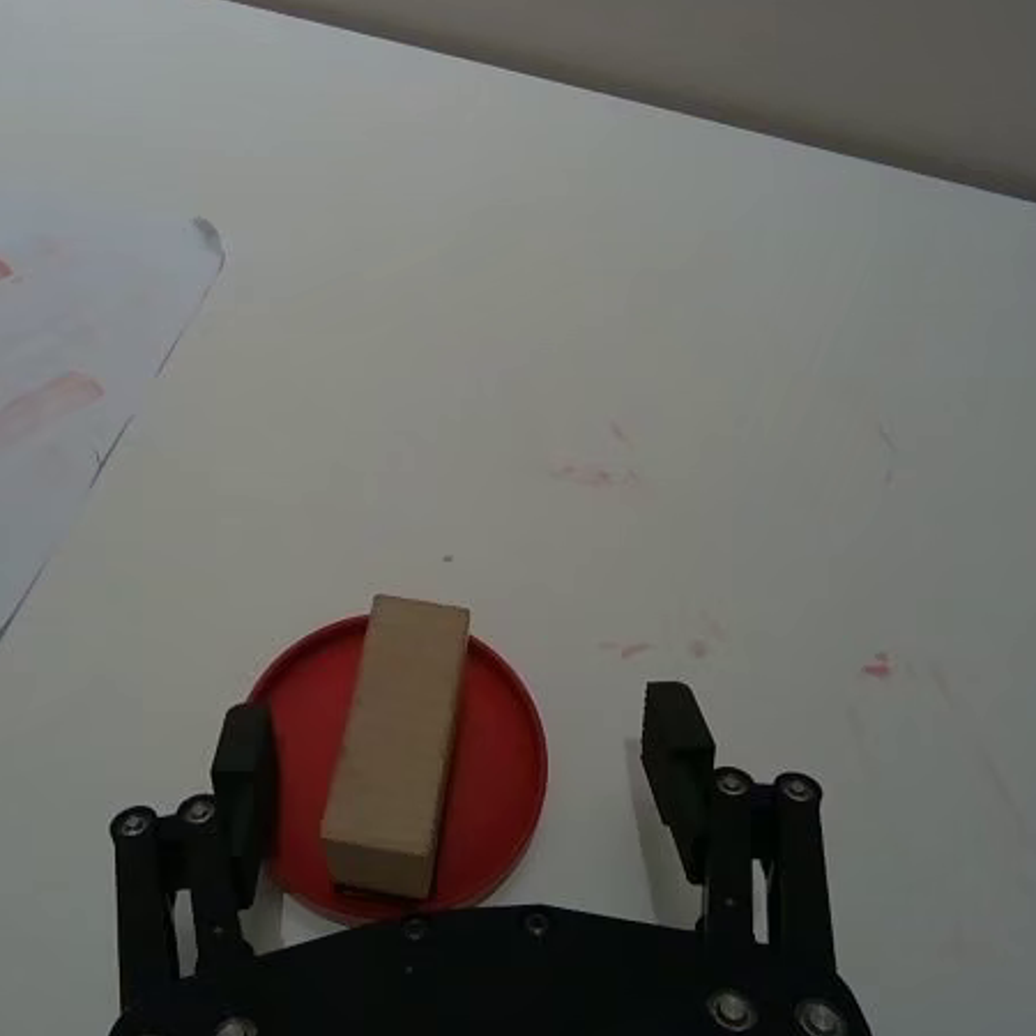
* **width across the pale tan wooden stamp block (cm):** 1.9
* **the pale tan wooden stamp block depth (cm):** 16.2
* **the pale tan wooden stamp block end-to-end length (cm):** 5.4
